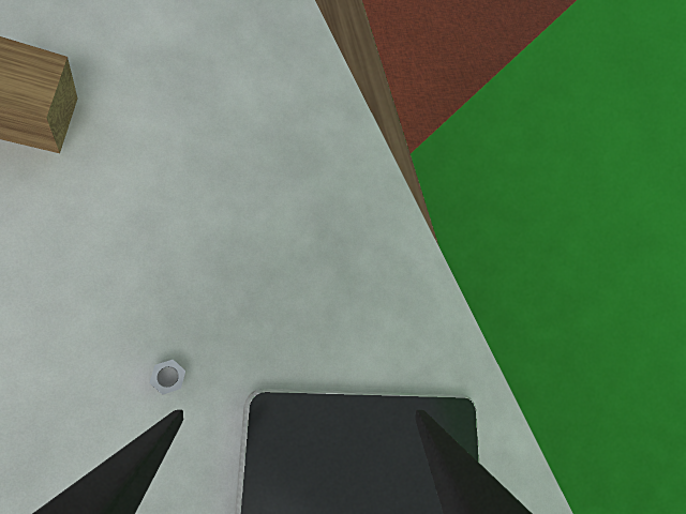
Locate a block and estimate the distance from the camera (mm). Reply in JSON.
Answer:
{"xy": [34, 95], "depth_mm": 225}

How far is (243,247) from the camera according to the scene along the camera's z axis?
0.283 m

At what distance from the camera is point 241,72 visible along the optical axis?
12.47 inches

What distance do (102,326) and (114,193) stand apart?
7.7 centimetres

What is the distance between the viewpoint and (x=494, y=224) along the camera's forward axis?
707 millimetres

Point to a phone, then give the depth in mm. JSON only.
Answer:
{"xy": [343, 451], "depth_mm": 265}

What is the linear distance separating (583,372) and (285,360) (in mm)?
496

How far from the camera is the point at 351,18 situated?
0.370 meters

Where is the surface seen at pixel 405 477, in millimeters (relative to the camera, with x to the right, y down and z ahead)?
(38, 133, 275)

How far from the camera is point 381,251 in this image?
321 mm

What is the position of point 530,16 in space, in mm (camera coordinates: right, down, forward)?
(725, -933, 1762)

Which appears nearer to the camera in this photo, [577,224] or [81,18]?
[81,18]

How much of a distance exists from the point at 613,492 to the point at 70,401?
658mm

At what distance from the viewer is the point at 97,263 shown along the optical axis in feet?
0.819

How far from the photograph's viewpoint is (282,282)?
0.287 meters

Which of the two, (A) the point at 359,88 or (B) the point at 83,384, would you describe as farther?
(A) the point at 359,88

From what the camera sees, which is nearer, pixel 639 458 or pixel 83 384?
pixel 83 384

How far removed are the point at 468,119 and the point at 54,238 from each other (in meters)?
0.628

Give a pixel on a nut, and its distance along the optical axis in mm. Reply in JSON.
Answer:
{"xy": [162, 366], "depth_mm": 240}

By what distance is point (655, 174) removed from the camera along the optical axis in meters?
0.487
